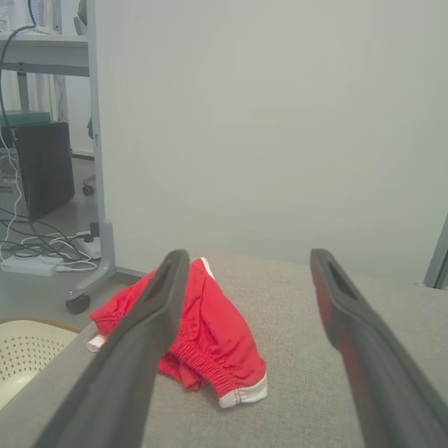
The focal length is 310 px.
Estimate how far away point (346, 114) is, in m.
0.726
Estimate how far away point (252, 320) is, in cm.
37.0
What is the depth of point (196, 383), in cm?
27.1
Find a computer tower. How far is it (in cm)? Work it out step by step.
Location: (37, 154)
Edge pixels: (21, 125), (29, 219)
Size in the image = √((29 - 21)² + (219 - 125)²) = 94 px
Physical size ≈ 44.7 cm
Depth = focal length × physical size / size in the image = 310 × 44.7 / 94 = 147.4 cm
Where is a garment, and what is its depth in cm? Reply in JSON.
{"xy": [211, 356], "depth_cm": 28.0}
